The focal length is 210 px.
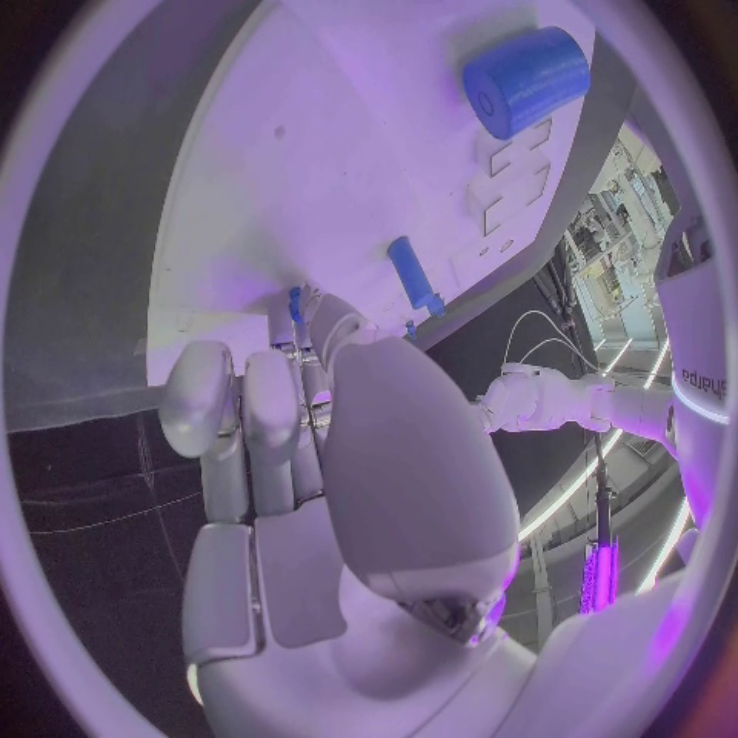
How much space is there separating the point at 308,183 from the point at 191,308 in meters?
0.09

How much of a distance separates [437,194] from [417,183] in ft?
0.07

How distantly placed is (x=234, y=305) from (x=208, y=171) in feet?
0.26

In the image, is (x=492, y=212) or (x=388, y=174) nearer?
(x=388, y=174)

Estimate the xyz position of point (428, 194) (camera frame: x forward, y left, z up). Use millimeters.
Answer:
(114, -44, 91)

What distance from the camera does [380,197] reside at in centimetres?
10.4

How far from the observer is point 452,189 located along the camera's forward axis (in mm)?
116

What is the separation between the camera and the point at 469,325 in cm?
67.5

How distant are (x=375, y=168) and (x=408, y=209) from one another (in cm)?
4.2

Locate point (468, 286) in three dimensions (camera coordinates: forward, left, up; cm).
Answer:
(31.2, -17.9, 11.0)

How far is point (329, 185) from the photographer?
8.6 centimetres

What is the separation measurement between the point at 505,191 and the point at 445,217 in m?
0.05

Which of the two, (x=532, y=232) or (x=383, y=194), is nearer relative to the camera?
(x=383, y=194)

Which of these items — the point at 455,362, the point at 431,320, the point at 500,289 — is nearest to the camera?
the point at 431,320

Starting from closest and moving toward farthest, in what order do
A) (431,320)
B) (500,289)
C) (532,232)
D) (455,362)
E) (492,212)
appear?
(492,212) < (532,232) < (431,320) < (500,289) < (455,362)

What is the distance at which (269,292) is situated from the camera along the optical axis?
5.13 inches

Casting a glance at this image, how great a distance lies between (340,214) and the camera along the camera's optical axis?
0.10m

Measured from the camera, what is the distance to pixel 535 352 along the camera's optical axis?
0.59 meters

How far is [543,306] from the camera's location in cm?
56.6

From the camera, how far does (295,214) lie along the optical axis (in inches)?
3.60

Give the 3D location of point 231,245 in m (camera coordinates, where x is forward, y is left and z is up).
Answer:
(0.085, 0.065, 0.050)

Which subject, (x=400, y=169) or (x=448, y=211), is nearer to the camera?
(x=400, y=169)

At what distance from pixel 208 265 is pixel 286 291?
58 millimetres
